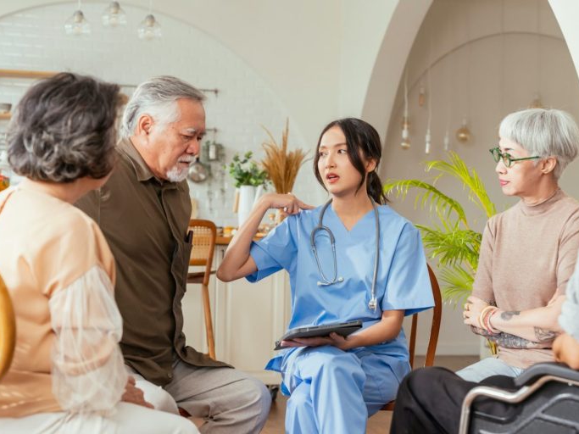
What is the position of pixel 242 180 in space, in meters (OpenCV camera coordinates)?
(-0.29, -0.22, 4.70)

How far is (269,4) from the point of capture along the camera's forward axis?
645cm

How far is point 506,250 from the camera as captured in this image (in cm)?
212

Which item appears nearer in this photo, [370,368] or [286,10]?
[370,368]

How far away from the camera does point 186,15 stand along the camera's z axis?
627cm

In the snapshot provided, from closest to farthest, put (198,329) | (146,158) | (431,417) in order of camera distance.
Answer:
(431,417) < (146,158) < (198,329)

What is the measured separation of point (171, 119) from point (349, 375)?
33.0 inches

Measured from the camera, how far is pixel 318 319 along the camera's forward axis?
2.26 meters

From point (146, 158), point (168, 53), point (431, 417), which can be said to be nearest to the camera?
point (431, 417)

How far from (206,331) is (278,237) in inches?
72.8

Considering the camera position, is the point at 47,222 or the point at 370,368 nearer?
the point at 47,222

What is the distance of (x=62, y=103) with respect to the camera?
1366 millimetres

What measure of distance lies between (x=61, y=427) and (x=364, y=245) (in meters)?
1.18

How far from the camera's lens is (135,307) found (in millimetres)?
2036

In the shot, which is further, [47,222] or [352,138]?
[352,138]

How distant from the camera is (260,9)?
21.1 ft

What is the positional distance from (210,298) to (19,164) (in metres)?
2.91

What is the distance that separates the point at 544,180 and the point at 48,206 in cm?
130

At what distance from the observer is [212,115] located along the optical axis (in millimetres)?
6365

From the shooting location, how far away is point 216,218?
637cm

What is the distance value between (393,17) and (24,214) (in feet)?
14.2

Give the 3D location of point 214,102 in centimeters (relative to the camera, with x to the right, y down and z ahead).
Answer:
(-61, -93, 636)

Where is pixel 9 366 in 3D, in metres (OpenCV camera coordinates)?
(-0.45, 0.24, 1.26)
